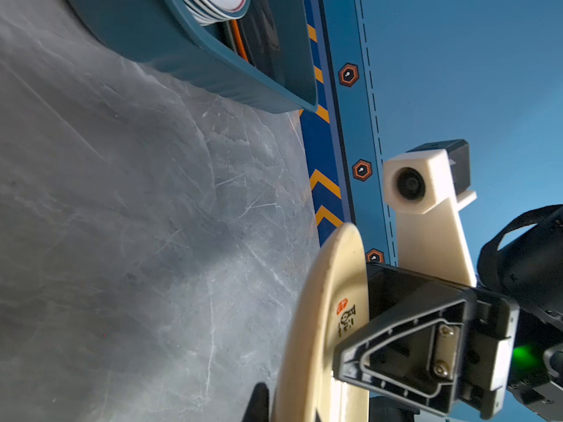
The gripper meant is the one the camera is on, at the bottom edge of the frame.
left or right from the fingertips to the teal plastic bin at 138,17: Left.
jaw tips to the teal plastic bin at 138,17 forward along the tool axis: 0.12 m.
